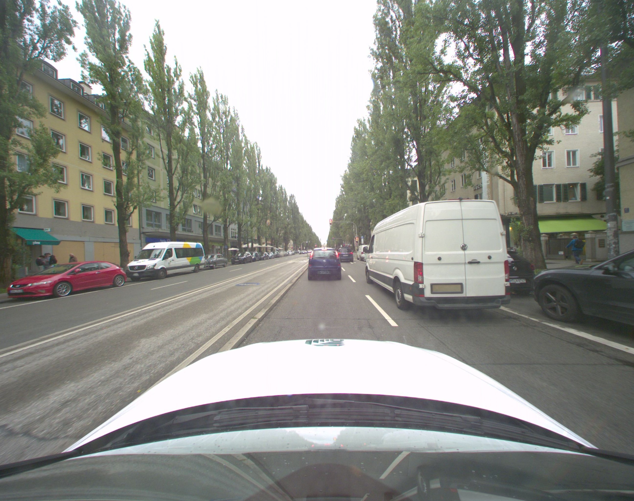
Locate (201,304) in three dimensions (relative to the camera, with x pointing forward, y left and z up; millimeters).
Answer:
(6189, 3122, -1429)

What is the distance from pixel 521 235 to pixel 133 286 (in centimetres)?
1980

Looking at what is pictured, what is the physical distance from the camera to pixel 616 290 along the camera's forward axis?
3.78 meters

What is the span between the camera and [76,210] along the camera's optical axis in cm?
2143

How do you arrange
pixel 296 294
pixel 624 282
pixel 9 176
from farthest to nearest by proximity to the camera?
pixel 9 176, pixel 296 294, pixel 624 282

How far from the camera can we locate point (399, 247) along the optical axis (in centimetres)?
593

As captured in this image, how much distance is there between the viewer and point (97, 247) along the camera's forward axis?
2315 centimetres

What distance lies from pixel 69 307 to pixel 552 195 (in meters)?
33.2

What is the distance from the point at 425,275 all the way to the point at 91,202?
101 ft

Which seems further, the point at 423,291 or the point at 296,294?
the point at 296,294

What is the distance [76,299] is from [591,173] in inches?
1454

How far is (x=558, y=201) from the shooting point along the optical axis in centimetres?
2152

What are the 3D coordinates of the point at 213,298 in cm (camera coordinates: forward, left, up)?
(697, 318, -144)

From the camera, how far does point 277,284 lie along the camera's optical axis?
375 inches

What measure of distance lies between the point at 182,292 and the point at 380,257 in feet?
22.8

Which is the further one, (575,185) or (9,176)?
(575,185)

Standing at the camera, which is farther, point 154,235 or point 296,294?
point 154,235

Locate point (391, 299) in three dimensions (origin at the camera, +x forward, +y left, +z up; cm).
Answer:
(695, -206, -145)

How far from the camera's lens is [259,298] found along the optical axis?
681cm

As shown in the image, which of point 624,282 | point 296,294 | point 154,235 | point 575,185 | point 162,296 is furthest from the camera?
point 154,235

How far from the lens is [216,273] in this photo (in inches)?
717

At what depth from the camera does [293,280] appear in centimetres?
1109

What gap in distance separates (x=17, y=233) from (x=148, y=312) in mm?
13757
